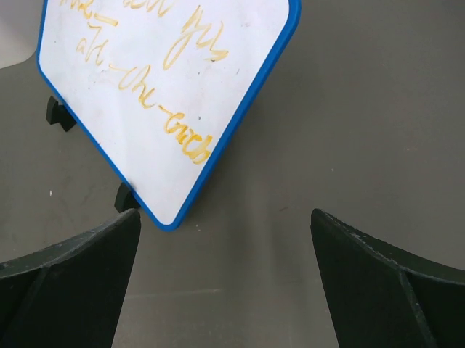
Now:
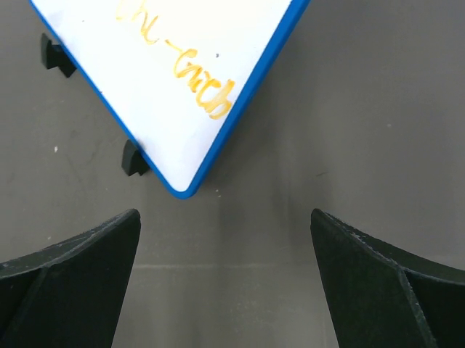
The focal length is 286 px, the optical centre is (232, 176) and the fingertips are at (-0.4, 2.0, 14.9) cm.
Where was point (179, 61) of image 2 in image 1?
[170, 121]
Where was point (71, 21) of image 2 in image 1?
[77, 87]
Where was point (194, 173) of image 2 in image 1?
[179, 208]
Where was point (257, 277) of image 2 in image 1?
[231, 300]
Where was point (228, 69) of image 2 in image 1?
[207, 127]
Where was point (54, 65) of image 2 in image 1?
[56, 121]
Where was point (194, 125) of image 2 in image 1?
[179, 169]
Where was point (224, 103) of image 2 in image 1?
[204, 152]
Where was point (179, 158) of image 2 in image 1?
[166, 196]
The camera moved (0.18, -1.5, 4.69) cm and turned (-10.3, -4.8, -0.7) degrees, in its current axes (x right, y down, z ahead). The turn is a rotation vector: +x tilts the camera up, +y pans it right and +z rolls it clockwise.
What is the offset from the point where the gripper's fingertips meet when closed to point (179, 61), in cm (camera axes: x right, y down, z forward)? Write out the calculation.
In image 1: (170, 121)
Lens distortion: small
Without the rotation = (170, 121) rotated by (10.3, 4.8, 0.7) degrees = (193, 66)
Shift in x = 193 − 179 = 14 px
Pixels from centre = 193 − 232 = -39 px
Depth = (focal length × move right − pixels from centre × move ahead) / shift = (286 × 0.18 − (-39) × 4.69) / 14 = (51.48 − (-182.91)) / 14 = 234.39 / 14 = 16.7 cm
Right of the camera = (x − centre x) × depth / focal length = (179 − 232) × 16.7 / 286 = -3.1 cm
Down from the camera = (y − centre y) × depth / focal length = (61 − 176) × 16.7 / 286 = -6.7 cm
Offset = (right, down, depth) − fingertips = (-3.1, -6.7, 16.7) − (-0.4, 2.0, 14.9) = (-2.7, -8.7, 1.8) cm
Would the fingertips close on that exact spot? no
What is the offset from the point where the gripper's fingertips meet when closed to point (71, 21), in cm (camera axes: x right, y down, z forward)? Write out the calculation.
In image 1: (77, 87)
Lens distortion: small
Without the rotation = (77, 87) rotated by (10.3, 4.8, 0.7) degrees = (98, 30)
Shift in x = 98 − 71 = 27 px
Pixels from centre = 98 − 232 = -134 px
Depth = (focal length × move right − pixels from centre × move ahead) / shift = (286 × 0.18 − (-134) × 4.69) / 27 = (51.48 − (-628.46)) / 27 = 679.94 / 27 = 25.2 cm
Right of the camera ≈ -14.4 cm
Down from the camera ≈ -13.9 cm
Offset = (right, down, depth) − fingertips = (-14.4, -13.9, 25.2) − (-0.4, 2.0, 14.9) = (-14.0, -15.9, 10.3) cm
Would the fingertips close on that exact spot? no
